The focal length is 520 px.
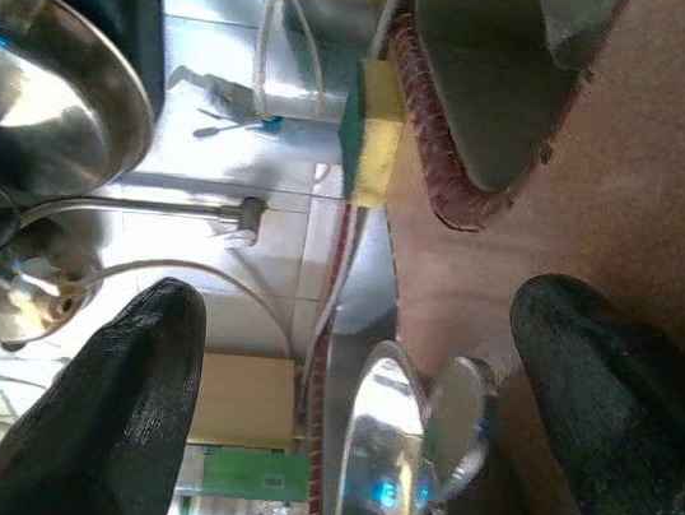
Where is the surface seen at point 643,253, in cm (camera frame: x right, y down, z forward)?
(5.2, -0.1, 9.0)

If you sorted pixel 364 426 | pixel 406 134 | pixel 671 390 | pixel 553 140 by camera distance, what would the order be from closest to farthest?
pixel 671 390, pixel 553 140, pixel 364 426, pixel 406 134

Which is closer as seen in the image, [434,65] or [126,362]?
[126,362]

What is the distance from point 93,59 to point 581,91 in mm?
453

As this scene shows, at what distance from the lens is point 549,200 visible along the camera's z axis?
0.410ft

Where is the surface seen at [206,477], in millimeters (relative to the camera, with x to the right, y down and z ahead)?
(-167, 271, 618)

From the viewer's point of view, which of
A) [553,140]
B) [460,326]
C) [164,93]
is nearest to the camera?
[553,140]

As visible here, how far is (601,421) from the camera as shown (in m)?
0.07

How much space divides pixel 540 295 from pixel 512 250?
5.1 cm

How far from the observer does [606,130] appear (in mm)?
104

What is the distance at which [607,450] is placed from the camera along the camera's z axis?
70 millimetres

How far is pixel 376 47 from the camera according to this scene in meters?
0.39

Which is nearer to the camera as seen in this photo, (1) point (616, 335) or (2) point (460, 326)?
(1) point (616, 335)

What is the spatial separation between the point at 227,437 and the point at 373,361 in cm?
57.2

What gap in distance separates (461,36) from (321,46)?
0.11 m

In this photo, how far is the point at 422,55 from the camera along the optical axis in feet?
1.11

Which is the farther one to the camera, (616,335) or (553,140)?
(553,140)

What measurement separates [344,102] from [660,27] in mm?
343

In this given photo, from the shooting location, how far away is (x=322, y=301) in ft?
2.30

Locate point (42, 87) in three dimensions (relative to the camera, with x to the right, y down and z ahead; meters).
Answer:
(-0.261, -0.148, 0.441)

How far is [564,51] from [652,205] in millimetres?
229

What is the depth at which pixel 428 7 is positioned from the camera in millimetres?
379

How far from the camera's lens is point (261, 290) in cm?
73.7
